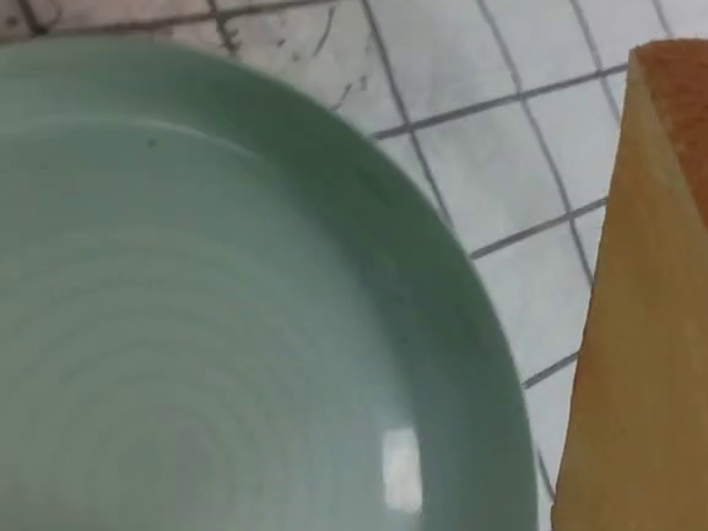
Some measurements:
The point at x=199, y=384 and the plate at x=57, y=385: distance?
Approximately 3.3cm
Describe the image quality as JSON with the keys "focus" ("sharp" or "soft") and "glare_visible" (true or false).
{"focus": "soft", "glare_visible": true}
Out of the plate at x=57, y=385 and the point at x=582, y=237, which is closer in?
The plate at x=57, y=385
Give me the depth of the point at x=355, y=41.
Approximately 31.4cm
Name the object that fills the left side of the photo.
It is a round green plate.
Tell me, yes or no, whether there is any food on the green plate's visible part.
No, the visible part of the plate has no food on it.
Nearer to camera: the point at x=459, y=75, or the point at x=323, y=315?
The point at x=323, y=315
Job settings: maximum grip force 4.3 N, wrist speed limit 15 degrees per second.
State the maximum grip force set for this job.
The maximum grip force is 4.3 N.
